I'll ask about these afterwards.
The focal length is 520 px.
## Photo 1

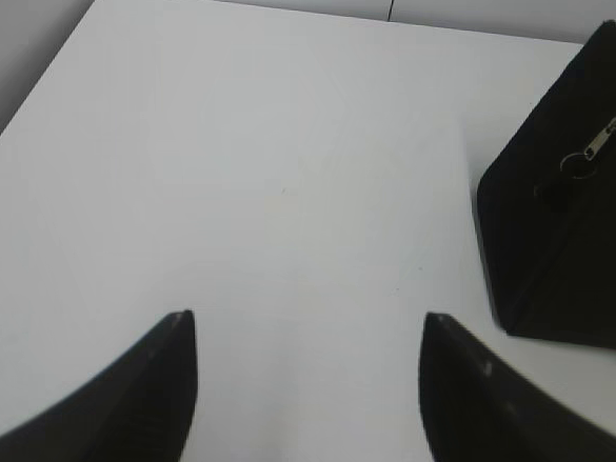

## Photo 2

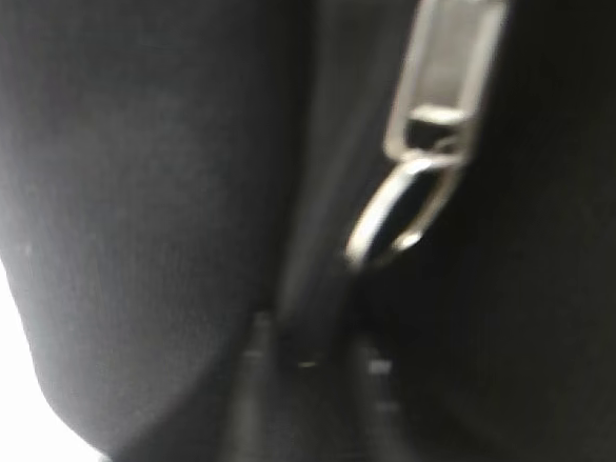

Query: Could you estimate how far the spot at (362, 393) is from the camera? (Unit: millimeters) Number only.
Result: 84
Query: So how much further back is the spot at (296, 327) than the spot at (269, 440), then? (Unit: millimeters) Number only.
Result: 35
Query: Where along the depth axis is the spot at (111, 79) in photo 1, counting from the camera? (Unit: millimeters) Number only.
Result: 572
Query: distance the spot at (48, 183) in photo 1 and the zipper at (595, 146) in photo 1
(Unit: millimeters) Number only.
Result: 433
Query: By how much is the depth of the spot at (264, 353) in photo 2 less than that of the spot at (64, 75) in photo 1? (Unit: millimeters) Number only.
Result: 474
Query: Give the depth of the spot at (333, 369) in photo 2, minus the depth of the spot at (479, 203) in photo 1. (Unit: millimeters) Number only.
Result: -399
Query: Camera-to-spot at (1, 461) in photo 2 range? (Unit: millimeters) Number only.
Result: 142
